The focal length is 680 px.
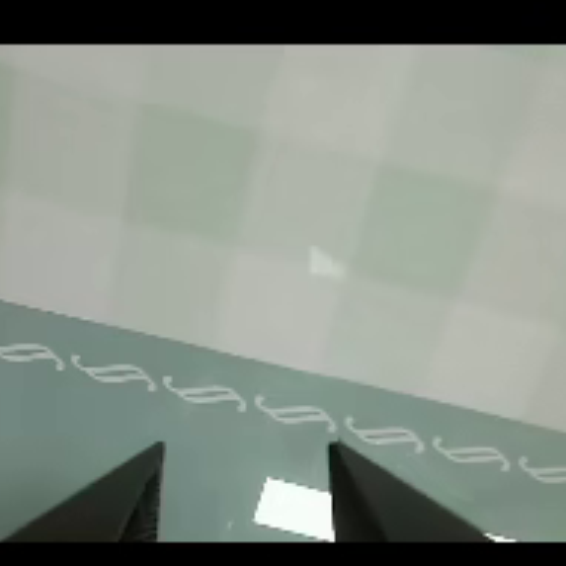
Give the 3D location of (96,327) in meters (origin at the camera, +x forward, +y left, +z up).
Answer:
(0.248, 0.069, -0.016)

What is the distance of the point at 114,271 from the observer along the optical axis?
241 millimetres

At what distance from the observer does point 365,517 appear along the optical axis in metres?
0.158

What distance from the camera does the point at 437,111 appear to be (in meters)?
0.227

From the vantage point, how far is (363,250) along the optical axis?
0.241 metres

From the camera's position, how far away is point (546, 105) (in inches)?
8.93

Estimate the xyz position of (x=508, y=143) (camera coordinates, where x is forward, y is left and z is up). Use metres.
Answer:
(0.230, -0.073, 0.045)

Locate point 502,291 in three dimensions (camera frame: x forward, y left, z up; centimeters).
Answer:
(24.6, -7.7, -0.3)

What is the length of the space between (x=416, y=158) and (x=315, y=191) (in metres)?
0.034

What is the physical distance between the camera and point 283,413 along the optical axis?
0.854 feet

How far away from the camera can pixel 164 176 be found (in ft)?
0.759

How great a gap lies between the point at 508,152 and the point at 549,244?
0.117ft

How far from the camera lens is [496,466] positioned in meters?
0.269

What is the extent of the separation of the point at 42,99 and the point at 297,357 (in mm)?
125

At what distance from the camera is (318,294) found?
0.246 meters

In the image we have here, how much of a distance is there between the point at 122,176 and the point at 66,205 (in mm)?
23

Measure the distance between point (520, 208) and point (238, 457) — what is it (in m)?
0.139

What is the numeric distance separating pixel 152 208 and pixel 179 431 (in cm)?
8.8
